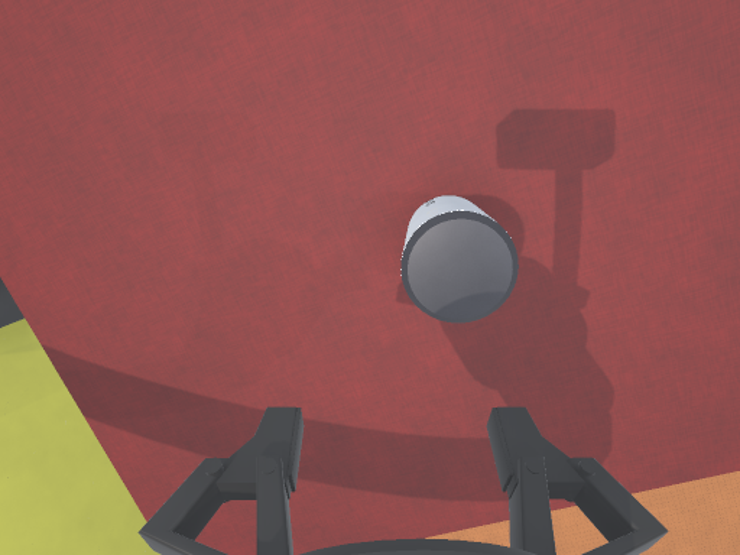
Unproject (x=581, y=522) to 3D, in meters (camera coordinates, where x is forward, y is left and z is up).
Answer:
(1.250, -0.628, -0.727)

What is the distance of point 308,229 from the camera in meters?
0.37

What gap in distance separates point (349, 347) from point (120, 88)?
29.5 centimetres

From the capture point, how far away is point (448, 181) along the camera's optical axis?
13.46 inches

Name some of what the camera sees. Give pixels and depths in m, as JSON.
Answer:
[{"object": "can", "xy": [457, 260], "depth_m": 0.235}]

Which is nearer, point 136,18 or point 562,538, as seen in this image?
point 136,18

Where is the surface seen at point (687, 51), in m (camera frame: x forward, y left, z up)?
(0.300, -0.226, 0.161)

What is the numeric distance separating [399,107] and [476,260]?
0.533 ft

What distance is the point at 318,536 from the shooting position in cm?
45.3

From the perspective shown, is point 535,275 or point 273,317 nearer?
point 535,275

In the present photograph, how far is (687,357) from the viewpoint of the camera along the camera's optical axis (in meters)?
0.36

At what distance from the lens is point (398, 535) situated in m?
0.44

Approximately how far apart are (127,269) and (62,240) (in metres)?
0.07

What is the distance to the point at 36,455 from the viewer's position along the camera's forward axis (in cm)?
47.7

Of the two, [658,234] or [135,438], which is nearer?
[658,234]

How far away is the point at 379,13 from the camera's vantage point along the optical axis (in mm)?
316

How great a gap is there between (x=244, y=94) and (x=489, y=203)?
21.7cm

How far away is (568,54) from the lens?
30.9 cm
